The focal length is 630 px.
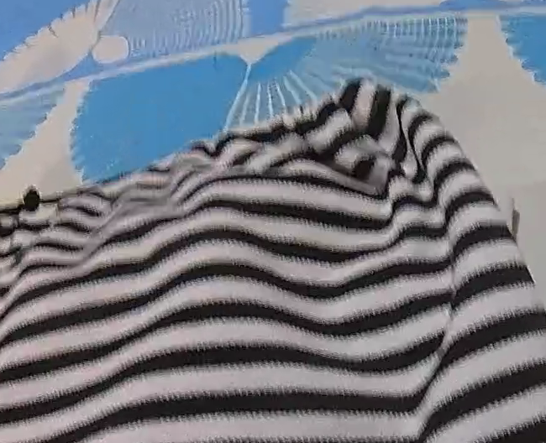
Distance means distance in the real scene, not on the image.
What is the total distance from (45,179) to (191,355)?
0.248 metres

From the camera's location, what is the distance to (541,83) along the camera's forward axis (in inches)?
12.65

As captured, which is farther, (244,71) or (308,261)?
(244,71)

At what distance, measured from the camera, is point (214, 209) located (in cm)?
22.9

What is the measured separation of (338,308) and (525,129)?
16.3cm

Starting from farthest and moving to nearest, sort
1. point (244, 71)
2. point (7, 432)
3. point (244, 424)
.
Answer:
point (244, 71), point (7, 432), point (244, 424)

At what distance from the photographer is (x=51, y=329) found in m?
0.224

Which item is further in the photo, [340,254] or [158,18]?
[158,18]

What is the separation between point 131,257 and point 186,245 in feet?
0.081

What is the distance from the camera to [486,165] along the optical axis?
0.953ft

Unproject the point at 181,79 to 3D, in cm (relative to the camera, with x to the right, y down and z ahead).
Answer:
(-6.5, -9.8, 42.3)

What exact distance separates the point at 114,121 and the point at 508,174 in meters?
0.259

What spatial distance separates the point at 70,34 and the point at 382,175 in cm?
41.1

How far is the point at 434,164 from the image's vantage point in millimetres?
220

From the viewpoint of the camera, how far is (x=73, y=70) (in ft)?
1.592

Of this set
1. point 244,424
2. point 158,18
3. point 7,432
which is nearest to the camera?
point 244,424

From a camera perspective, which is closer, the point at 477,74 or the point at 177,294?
the point at 177,294

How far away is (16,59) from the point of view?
1.785 feet

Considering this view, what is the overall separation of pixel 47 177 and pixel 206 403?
263 millimetres

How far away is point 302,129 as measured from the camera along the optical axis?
0.257 metres

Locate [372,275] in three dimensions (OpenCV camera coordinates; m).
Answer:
(0.033, 0.018, 0.206)

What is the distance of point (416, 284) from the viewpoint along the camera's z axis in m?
0.199

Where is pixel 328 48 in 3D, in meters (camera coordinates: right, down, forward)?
(0.032, -0.113, 0.397)
